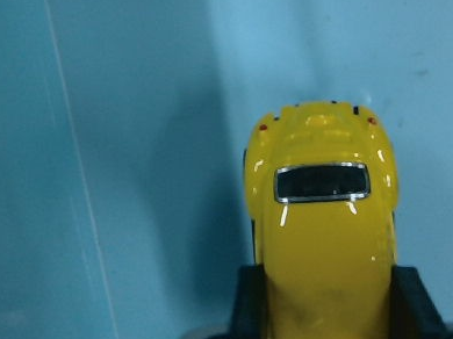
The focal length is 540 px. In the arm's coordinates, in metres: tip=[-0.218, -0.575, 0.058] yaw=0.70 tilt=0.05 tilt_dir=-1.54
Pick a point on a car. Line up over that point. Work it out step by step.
Car: at (321, 167)
Spot straight below the gripper: (329, 302)
Offset right in the image ≈ -0.002 m
Offset up in the image ≈ 0.042 m
Image right, in the arm's axes = (cos(yaw), sin(yaw)) = (cos(0.70), sin(0.70)) = (0.765, 0.644)
Image up, in the arm's axes = (-sin(yaw), cos(yaw)) = (-0.644, 0.765)
Move = offset right · image right + offset up · image up = -0.002 · (0.765, 0.644) + 0.042 · (-0.644, 0.765) = (-0.029, 0.031) m
Goal = tip + move = (-0.218, -0.575) + (-0.029, 0.031) = (-0.247, -0.544) m
Length of the move = √((-0.029)² + 0.031²) = 0.042 m
Lined up already (within 0.02 m)? 0.042 ≥ 0.02, so no
